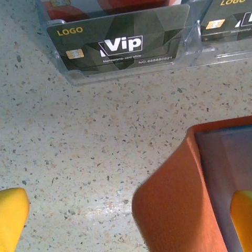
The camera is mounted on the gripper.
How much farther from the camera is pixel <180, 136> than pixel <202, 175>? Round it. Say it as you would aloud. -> three inches
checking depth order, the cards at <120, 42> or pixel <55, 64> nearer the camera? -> the cards at <120, 42>
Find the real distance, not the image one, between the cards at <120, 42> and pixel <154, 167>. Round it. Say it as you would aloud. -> four inches
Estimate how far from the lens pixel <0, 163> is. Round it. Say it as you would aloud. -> seven inches
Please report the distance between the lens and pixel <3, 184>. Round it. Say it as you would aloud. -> seven inches
